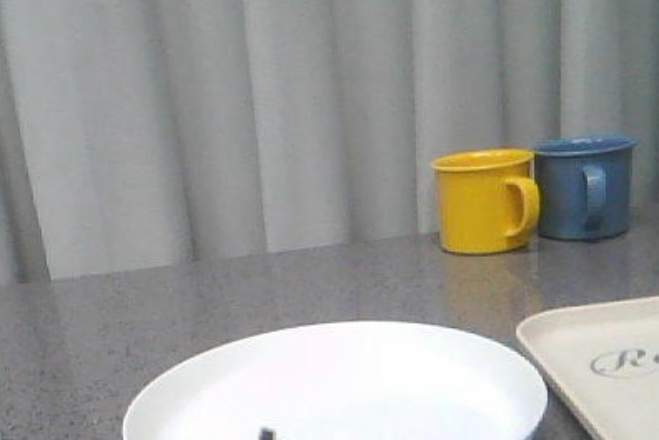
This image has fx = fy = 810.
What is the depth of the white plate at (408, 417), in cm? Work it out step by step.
Physical size ≈ 17.3 cm
Opposite edges: (123, 426), (535, 426)
Size in the image = 535 − 123 = 412 px
Distance = focal length × physical size / size in the image = 810 × 17.3 / 412 = 34.0 cm
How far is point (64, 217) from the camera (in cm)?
70.1
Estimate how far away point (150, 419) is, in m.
0.380
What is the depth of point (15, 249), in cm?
72.8
